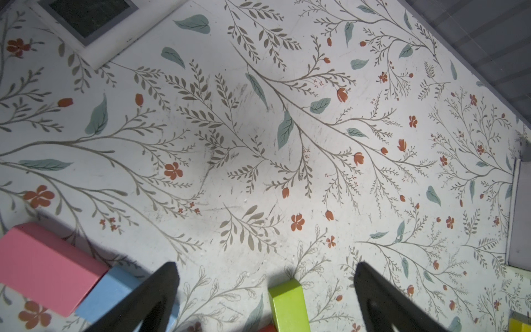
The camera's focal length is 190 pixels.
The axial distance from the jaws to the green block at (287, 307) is 1.3 in.
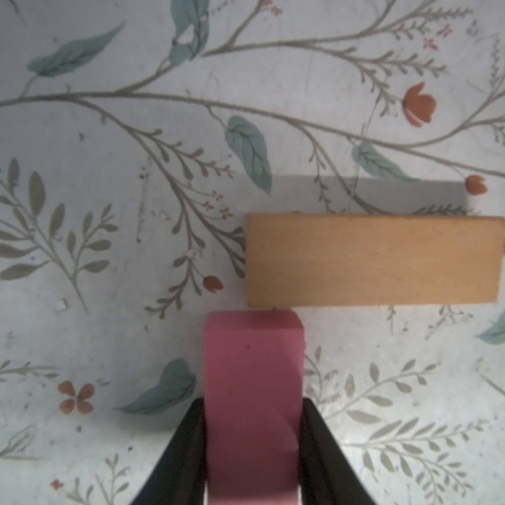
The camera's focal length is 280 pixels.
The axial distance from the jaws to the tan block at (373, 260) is 0.3 in.
